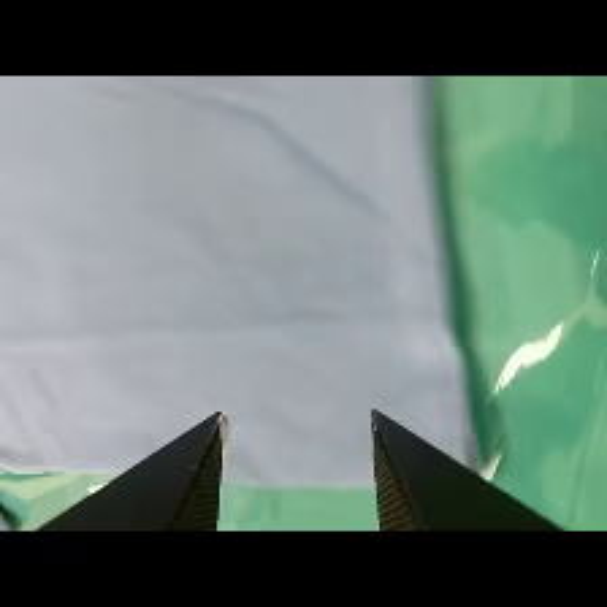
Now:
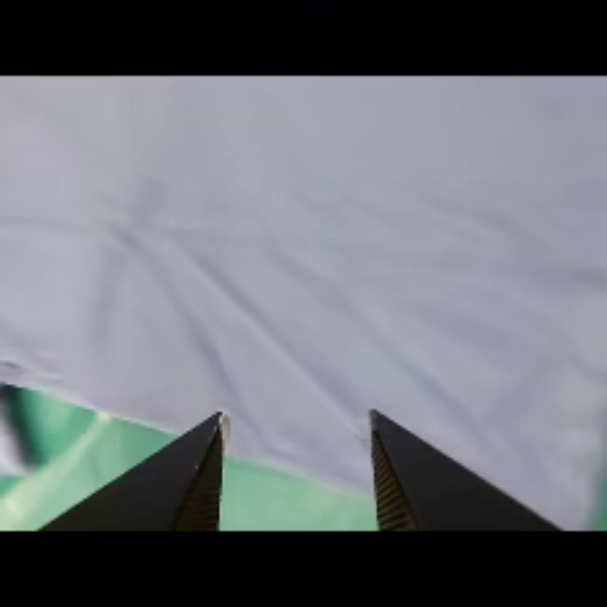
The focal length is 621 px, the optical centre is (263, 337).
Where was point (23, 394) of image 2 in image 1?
out of view
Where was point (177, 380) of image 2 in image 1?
[23, 335]
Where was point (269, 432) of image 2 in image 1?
[119, 371]
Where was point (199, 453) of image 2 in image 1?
on the gripper
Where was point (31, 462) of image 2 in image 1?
out of view
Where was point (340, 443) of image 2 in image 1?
[183, 370]
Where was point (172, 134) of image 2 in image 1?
out of view
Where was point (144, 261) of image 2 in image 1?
out of view
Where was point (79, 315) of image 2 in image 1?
out of view
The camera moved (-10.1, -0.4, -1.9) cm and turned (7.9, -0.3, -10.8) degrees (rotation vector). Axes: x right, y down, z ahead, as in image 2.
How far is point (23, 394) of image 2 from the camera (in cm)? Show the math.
Same point in image 1: out of view, so can't triangulate
Depth ≈ 51.8 cm
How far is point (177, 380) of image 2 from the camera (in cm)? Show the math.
Same point in image 1: (23, 335)
Lens distortion: small
Corrected for the turn = (23, 335) rotated by (-7.9, 0.3, 10.8) degrees = (22, 376)
Shift in x = 22 − 177 = -155 px
Pixels from centre = 22 − 263 = -241 px
Depth = (focal length × move right − pixels from centre × move ahead) / shift = (621 × (-10.1) − (-241) × (-1.9)) / (-155) = (-6272.1 − 457.9) / (-155) = -6730 / (-155) = 43.4 cm
